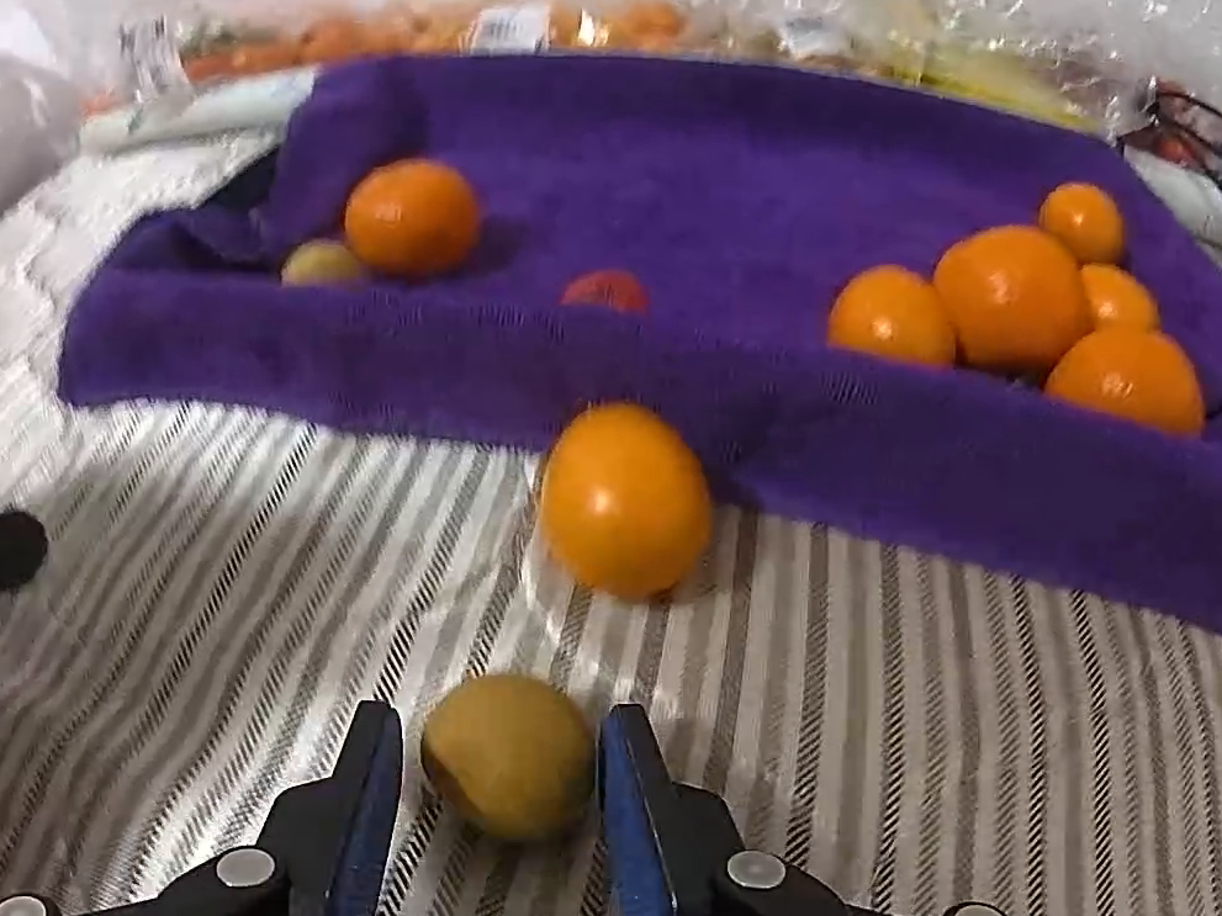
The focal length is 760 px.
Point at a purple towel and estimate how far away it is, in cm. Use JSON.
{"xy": [708, 186], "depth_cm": 24.8}
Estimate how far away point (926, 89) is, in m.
0.235
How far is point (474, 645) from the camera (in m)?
0.146
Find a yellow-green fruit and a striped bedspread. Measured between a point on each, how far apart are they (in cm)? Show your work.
Yellow-green fruit: pixel (511, 773), depth: about 10.8 cm
Striped bedspread: pixel (918, 742), depth: about 11.8 cm
Difference in the image plane: about 7.4 cm
Depth difference = 11.8 - 10.8 = 1.0 cm
Total distance = sqrt(difference in the image plane^2 + depth difference^2) = sqrt(7.4^2 + 1.0^2) = 7.5 cm
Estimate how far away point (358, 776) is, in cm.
9.6
